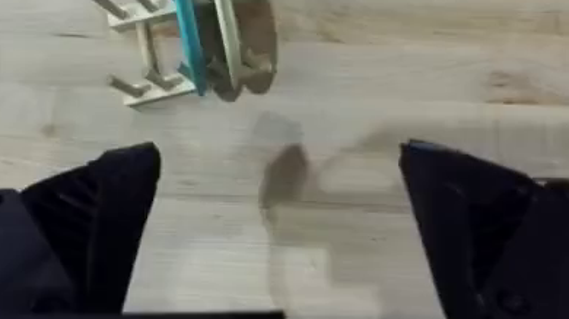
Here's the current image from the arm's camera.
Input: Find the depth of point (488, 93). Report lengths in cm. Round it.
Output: 43 cm.
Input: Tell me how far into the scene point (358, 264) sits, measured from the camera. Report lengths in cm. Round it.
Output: 43 cm.
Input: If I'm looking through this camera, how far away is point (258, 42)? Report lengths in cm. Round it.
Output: 44 cm.
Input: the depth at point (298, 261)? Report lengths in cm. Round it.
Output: 44 cm.
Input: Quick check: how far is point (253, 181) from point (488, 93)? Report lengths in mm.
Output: 202 mm.
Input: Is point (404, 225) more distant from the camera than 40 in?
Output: No.
